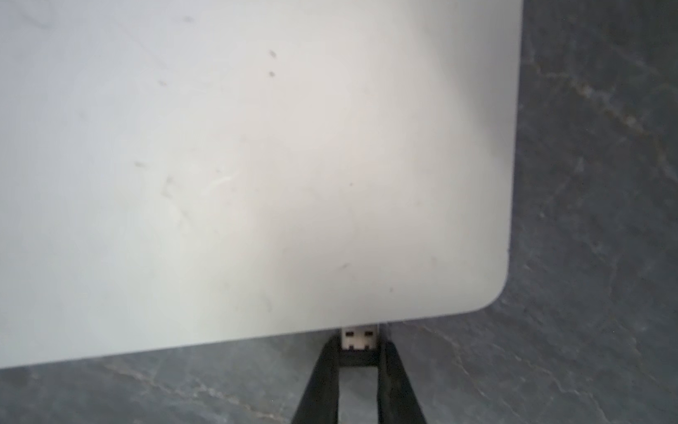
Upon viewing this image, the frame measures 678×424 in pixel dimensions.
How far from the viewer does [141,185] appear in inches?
2.48

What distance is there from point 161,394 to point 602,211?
0.155m

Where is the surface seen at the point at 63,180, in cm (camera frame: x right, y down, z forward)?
(-6.1, -0.7, 6.5)

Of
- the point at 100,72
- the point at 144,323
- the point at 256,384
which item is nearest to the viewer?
the point at 100,72

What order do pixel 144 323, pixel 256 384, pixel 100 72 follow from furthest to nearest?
pixel 256 384, pixel 144 323, pixel 100 72

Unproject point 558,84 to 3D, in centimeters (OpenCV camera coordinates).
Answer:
(5.9, -3.2, 7.0)

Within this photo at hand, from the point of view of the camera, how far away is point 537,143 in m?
0.075

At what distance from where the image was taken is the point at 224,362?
0.097 meters

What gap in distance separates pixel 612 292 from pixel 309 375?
0.106 m

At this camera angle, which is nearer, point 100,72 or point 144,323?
point 100,72

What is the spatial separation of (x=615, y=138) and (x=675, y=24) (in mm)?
28

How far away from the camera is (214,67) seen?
0.056m

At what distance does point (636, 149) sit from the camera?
74 millimetres

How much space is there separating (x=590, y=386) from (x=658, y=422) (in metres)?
0.037

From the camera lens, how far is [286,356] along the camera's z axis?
97mm

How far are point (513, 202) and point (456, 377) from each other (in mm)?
62

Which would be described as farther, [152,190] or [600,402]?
[600,402]

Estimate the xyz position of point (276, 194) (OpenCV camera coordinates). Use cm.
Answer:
(-1.4, -0.4, 6.4)

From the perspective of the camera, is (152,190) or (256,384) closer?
(152,190)

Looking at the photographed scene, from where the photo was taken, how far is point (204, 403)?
10.3 centimetres

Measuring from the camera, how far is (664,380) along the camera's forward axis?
99 mm

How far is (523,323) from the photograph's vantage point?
0.304 ft
